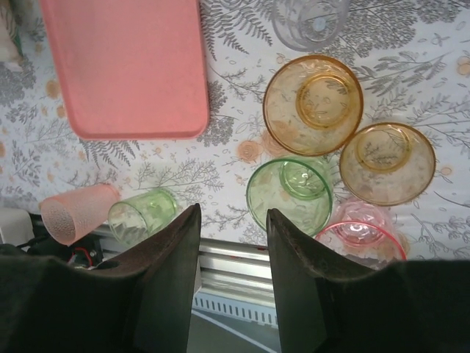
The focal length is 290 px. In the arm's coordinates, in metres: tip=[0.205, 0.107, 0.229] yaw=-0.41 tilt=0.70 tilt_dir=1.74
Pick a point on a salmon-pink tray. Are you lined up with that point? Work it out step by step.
Salmon-pink tray: at (129, 62)
Going straight down, the gripper lands at: (295, 158)
Error right in the image ~ -0.261 m
Error up in the image ~ 0.095 m
Image right, in the arm's axes = (cos(yaw), sin(yaw)) = (cos(-0.41), sin(-0.41)) = (0.917, -0.399)
Image up, in the arm's axes = (-sin(yaw), cos(yaw)) = (0.399, 0.917)
Move = error right * image right + error up * image up = -0.261 * (0.917, -0.399) + 0.095 * (0.399, 0.917) = (-0.201, 0.191) m
New position = tip + move = (0.205, 0.107) + (-0.201, 0.191) = (0.004, 0.298) m
Distance to move = sqrt((-0.201)**2 + 0.191**2) = 0.277 m
Lined up (within 0.02 m)? 0.277 >= 0.02, so no
